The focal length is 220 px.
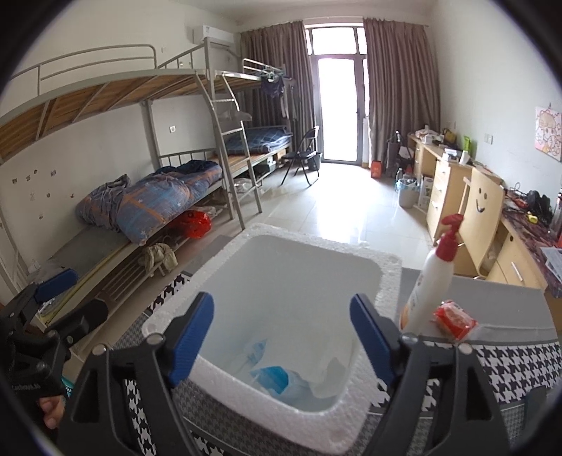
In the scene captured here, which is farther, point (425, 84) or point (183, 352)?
point (425, 84)

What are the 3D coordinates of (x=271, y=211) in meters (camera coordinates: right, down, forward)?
(-0.110, -0.293, 2.290)

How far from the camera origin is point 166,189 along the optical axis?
118.3cm

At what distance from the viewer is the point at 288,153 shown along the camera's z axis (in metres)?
3.10

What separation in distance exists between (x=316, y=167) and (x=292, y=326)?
316.4cm

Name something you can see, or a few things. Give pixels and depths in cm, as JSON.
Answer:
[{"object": "open white foam box", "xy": [355, 414], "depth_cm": 8.3}]

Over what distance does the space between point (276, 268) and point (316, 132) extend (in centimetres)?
273.2

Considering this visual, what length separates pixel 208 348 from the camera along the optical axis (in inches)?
8.09

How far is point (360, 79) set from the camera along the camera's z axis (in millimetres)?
2610

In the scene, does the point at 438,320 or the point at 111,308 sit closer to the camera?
the point at 438,320

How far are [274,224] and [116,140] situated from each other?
1918mm

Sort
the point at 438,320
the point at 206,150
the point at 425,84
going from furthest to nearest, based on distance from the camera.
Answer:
the point at 425,84, the point at 206,150, the point at 438,320

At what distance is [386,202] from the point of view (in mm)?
2312

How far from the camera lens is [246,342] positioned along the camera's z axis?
0.26m

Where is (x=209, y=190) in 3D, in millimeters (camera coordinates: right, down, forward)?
(-625, -422, 1755)

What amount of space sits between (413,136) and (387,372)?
3234 mm

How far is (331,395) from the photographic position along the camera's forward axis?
20.0cm

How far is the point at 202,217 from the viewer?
1778 millimetres
